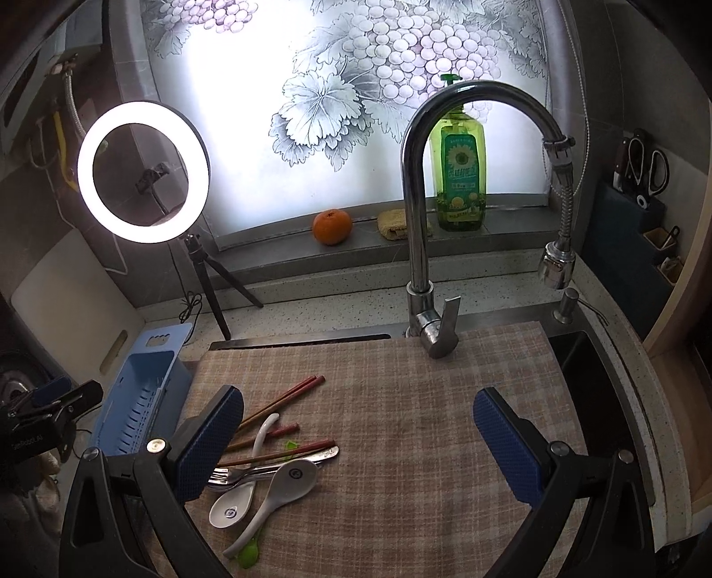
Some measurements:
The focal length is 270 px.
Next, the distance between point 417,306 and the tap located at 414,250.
~82 millimetres
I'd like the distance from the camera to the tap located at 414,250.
Roughly 300 millimetres.
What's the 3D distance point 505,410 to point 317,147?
Straight line: 494 millimetres.
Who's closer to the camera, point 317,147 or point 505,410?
Should be point 505,410.
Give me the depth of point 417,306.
351 millimetres.
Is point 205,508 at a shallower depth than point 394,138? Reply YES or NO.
YES
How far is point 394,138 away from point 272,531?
roughly 595 millimetres
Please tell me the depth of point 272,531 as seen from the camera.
I'd estimate 210 millimetres.
